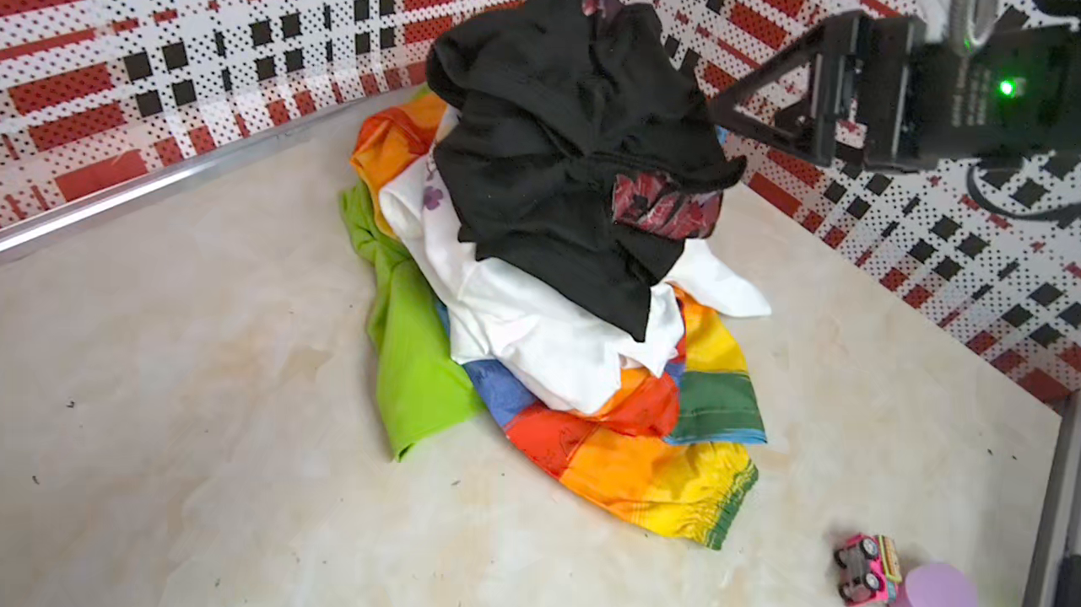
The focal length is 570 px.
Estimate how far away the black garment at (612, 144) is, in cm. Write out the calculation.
Real size ≈ 17.5 cm
Opposite edges: (461, 233), (701, 93)
Apparent size = sqrt((701 - 461)^2 + (233 - 93)^2) = 278 px
Depth = focal length * real size / apparent size = 570 * 17.5 / 278 = 35.9 cm
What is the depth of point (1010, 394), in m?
0.564
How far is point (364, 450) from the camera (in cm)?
39.4
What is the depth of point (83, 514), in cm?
33.5
